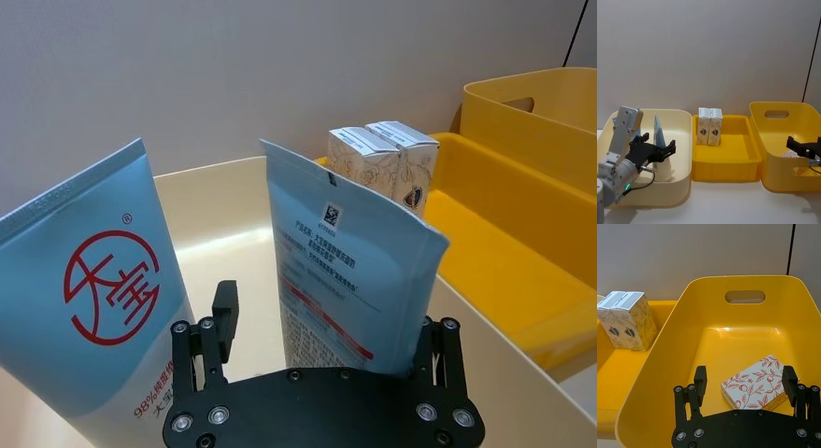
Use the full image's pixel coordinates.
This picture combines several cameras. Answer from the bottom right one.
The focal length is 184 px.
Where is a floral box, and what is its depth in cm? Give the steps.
Position in the image: (756, 384)
Edges: (746, 368), (767, 405)
Apparent span = √((767 - 746)² + (405 - 368)²) = 43 px
Physical span ≈ 6.2 cm
Distance = focal length · physical span / apparent span = 184 · 6.2 / 43 = 26.5 cm
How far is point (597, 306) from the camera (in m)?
0.314
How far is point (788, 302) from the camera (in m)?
0.353
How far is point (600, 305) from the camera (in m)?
0.315
